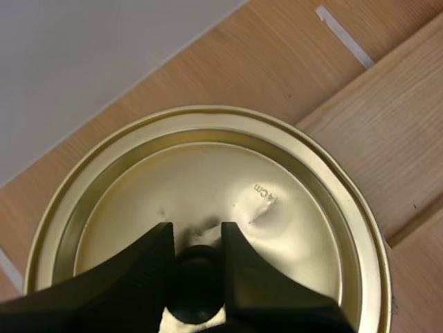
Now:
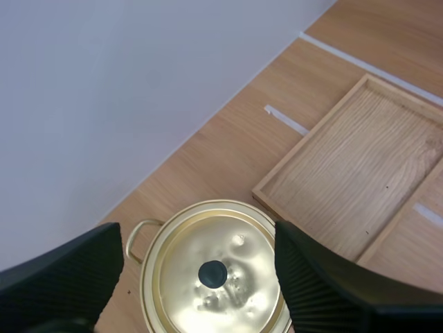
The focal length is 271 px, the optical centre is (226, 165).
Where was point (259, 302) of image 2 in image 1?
hidden
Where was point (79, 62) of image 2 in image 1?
out of view
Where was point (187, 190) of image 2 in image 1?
hidden
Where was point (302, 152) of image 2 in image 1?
[359, 90]
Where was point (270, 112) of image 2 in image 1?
[323, 19]
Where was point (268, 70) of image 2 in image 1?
out of view
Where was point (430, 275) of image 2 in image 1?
out of view
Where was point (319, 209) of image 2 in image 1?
[365, 170]
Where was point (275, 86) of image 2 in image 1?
out of view
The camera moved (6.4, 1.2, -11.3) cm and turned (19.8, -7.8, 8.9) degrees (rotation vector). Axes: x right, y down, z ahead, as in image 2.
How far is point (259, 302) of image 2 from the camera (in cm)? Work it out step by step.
In image 1: hidden, so can't triangulate
Depth by eye ≈ 26.7 cm
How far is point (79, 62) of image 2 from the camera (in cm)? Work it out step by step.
In image 1: out of view, so can't triangulate
Depth by eye ≈ 24.5 cm
